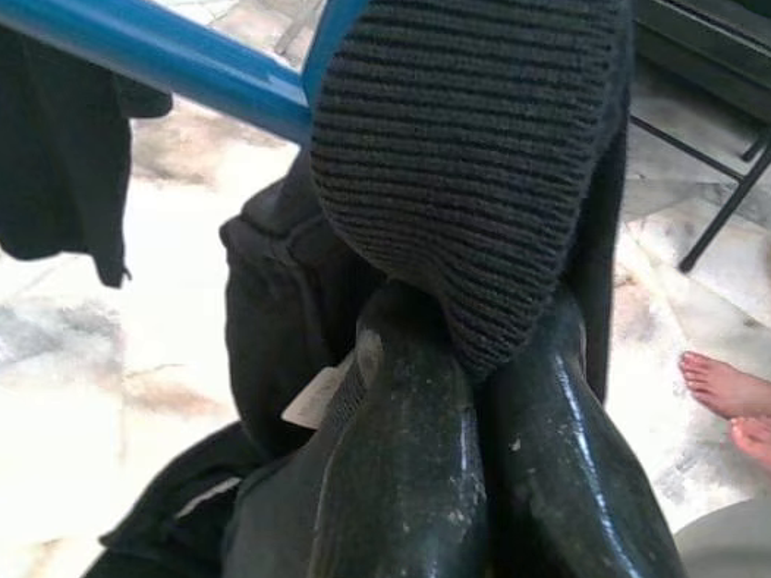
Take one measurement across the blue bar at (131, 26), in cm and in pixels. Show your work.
Actual size ~ 1.2 cm
Edge pixels: (114, 69), (142, 1)
Size in pixels = sqrt((142 - 114)**2 + (69 - 1)**2) = 74 px
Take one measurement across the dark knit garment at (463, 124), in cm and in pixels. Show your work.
Actual size ~ 3.1 cm
Edge pixels: (328, 70), (591, 175)
Size in pixels = sqrt((591 - 328)**2 + (175 - 70)**2) = 283 px
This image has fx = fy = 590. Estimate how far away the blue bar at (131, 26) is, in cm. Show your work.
Distance = focal length * actual size / size in pixels = 590 * 1.2 / 74 = 9.6 cm
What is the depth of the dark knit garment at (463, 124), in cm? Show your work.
Distance = focal length * actual size / size in pixels = 590 * 3.1 / 283 = 6.5 cm
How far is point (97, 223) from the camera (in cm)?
61.7
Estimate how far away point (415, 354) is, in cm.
6.6
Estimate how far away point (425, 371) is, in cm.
6.4
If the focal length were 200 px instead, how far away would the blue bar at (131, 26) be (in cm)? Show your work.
Distance = focal length * actual size / size in pixels = 200 * 1.2 / 74 = 3.2 cm
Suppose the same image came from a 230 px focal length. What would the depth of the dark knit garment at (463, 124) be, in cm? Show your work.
Distance = focal length * actual size / size in pixels = 230 * 3.1 / 283 = 2.5 cm
